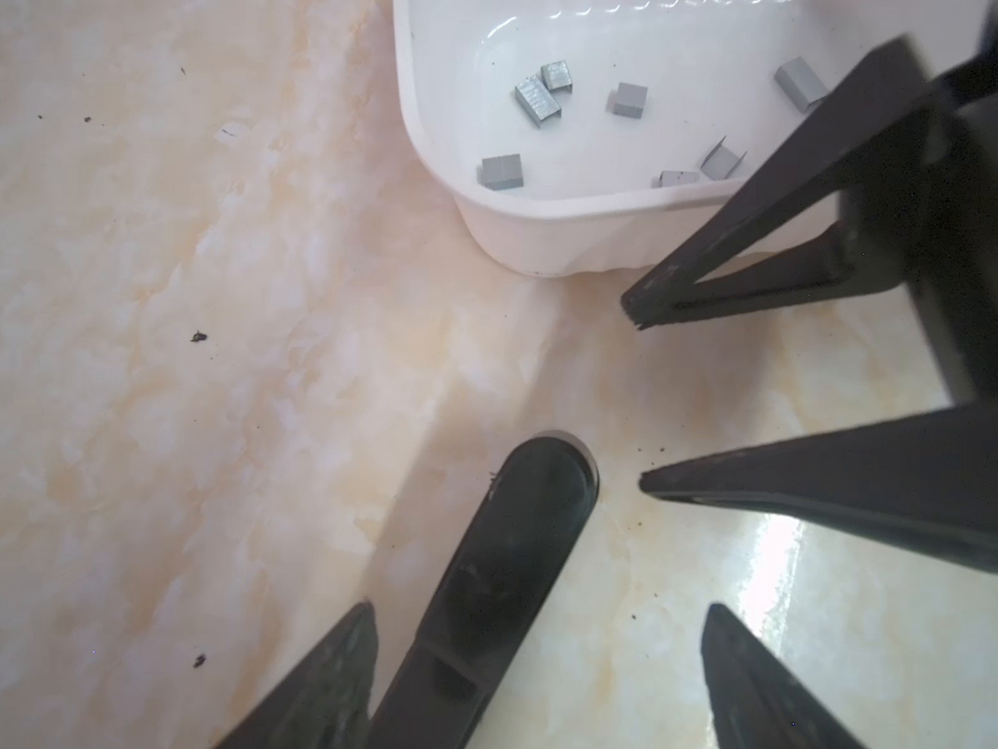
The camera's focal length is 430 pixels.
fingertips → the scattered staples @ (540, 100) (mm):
214
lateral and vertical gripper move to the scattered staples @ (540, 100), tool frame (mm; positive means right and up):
(5, 109)
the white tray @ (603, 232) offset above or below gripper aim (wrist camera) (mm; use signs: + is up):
64
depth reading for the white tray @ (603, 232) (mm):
149
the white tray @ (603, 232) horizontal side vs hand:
right
